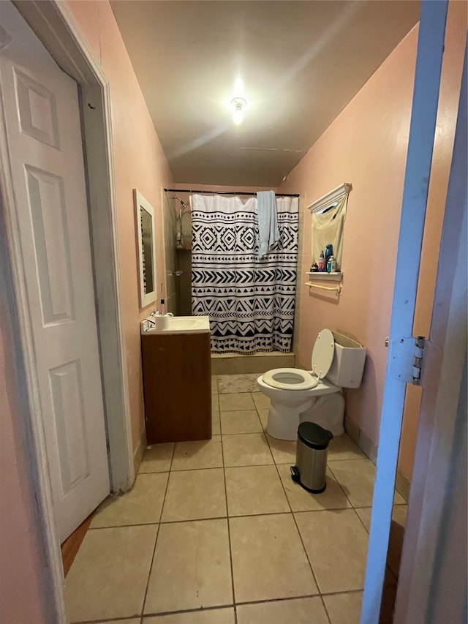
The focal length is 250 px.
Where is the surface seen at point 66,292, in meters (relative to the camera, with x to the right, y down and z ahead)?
(-0.71, -0.08, 1.08)

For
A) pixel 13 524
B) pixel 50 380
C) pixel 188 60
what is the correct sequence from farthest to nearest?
pixel 188 60 → pixel 50 380 → pixel 13 524

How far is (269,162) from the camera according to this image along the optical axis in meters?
2.81

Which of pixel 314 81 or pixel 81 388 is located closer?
pixel 81 388

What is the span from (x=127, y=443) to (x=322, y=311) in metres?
1.83

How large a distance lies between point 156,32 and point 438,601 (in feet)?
7.63

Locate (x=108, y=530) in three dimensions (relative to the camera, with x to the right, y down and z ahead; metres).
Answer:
(-0.60, 1.04, 1.20)

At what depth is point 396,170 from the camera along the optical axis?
1380 millimetres

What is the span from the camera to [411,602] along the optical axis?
0.57 metres

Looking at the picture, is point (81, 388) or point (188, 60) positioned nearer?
point (81, 388)

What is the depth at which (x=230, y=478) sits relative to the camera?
151cm

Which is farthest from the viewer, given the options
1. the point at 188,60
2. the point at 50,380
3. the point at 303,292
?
the point at 303,292

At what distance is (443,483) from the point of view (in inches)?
19.0

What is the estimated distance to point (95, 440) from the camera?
1273 millimetres

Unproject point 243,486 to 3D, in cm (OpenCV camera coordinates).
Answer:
(5, 100, 145)

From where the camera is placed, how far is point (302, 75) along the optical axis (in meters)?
1.59

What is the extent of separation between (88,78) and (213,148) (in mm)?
1657

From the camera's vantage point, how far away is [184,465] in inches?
63.7

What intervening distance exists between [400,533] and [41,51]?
2.42m

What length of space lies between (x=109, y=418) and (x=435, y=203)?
74.1 inches

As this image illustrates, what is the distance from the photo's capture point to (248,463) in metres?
1.63

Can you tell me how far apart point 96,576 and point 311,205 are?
9.29 feet

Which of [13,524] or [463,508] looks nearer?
[463,508]
